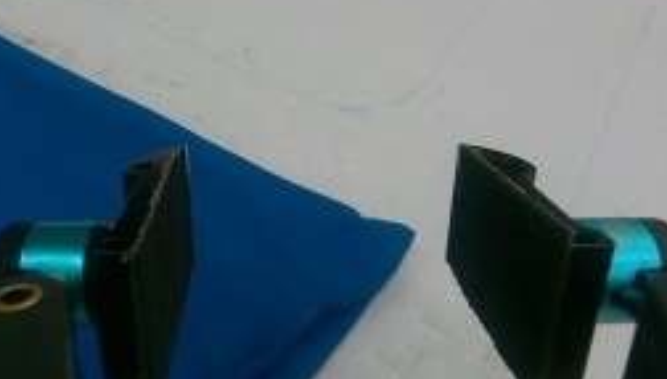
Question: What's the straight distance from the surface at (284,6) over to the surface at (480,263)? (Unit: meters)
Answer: ~0.211 m

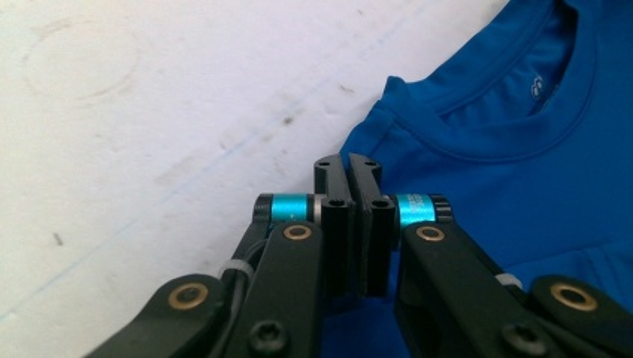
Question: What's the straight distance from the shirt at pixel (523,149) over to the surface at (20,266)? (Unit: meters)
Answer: ~0.187 m

